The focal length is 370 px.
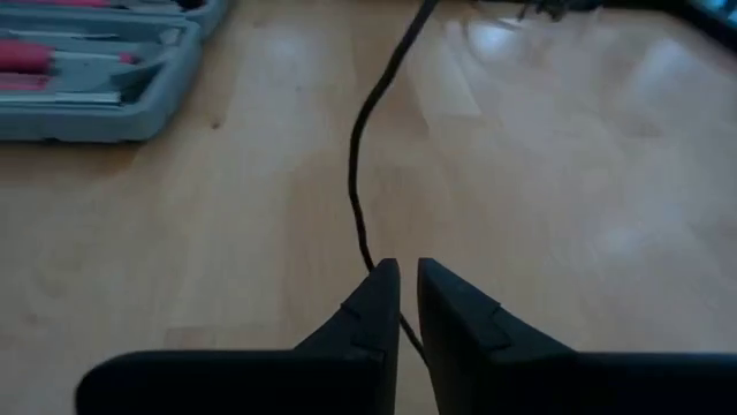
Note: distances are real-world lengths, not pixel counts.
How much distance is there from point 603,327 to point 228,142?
0.215 m

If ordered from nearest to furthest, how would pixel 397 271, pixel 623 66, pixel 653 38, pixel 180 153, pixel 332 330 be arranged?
pixel 332 330 < pixel 397 271 < pixel 180 153 < pixel 623 66 < pixel 653 38

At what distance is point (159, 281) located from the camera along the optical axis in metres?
0.158

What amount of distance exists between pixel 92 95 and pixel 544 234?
25.3 cm

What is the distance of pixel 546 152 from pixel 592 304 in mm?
109

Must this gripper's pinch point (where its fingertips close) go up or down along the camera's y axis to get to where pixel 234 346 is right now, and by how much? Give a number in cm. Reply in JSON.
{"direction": "down", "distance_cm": 3.4}

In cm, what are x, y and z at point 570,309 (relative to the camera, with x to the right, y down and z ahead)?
(8.8, 4.5, 16.5)

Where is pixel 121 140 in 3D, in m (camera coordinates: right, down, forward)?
(-0.138, -0.038, 0.204)

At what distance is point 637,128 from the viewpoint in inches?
10.54

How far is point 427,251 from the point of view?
18.0 centimetres

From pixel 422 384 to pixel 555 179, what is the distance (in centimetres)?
15.0

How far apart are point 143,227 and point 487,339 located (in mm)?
171

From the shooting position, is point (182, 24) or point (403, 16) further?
point (403, 16)

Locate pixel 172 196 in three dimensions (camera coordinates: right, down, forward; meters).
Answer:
(-0.102, -0.006, 0.190)

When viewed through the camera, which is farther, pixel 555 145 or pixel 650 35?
pixel 650 35

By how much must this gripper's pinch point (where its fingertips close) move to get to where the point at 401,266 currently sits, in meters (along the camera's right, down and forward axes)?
(0.003, 0.008, 0.064)

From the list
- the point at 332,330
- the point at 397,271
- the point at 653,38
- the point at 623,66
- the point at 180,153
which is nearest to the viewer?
the point at 332,330

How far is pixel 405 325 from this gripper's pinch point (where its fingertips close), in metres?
0.053

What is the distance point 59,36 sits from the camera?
0.251 metres

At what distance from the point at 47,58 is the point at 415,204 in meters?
0.245

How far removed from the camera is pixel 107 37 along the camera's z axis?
0.256m

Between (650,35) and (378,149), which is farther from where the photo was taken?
(650,35)

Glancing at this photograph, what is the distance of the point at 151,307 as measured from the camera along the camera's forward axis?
0.150 metres

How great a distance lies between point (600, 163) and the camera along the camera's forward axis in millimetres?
237

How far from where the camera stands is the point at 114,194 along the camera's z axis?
18.8 cm

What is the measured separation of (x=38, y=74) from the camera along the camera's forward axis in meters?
0.230

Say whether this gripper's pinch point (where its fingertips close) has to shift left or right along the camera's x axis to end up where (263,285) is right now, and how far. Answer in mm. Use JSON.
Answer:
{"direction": "left", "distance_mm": 57}
